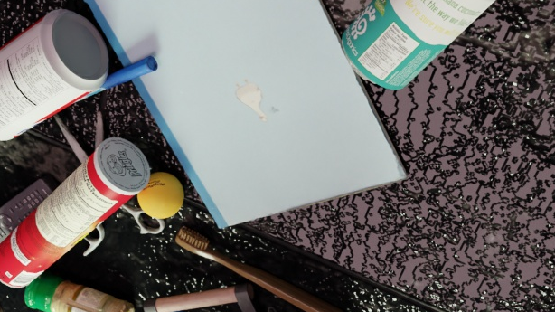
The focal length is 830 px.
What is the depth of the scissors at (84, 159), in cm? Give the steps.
Edges: (58, 115), (88, 254)
True size across the view ≈ 13.2 cm
Size in pixels = √((88 - 58)² + (254 - 115)²) = 142 px
Distance = focal length × true size / size in pixels = 830 × 13.2 / 142 = 77.2 cm
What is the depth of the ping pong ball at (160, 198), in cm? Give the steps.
Edges: (136, 196), (184, 196)
True size across the view ≈ 4.1 cm
Size in pixels = 184 - 136 = 48 px
Distance = focal length × true size / size in pixels = 830 × 4.1 / 48 = 70.9 cm
